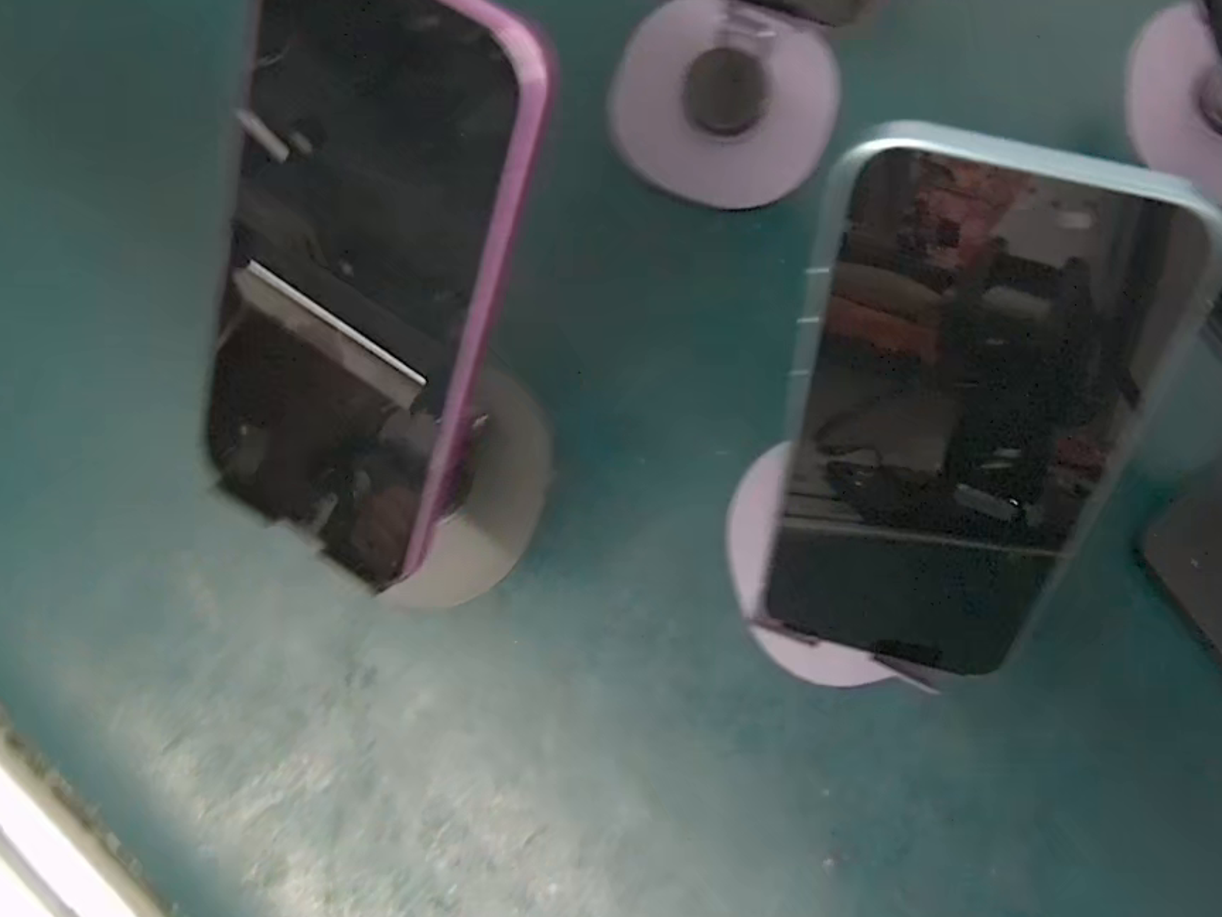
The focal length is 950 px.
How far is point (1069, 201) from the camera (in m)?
0.170
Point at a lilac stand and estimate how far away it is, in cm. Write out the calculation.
Pixel: (744, 170)
Opposite edges: (615, 74), (830, 136)
Size in the image = sqrt((830 - 615)**2 + (136 - 74)**2) = 224 px
Physical size ~ 8.5 cm
Depth = focal length * physical size / size in the image = 950 * 8.5 / 224 = 36.0 cm
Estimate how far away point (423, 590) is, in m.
0.323
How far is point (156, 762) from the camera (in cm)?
31.1
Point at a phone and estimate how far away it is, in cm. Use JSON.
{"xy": [396, 82], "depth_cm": 20.7}
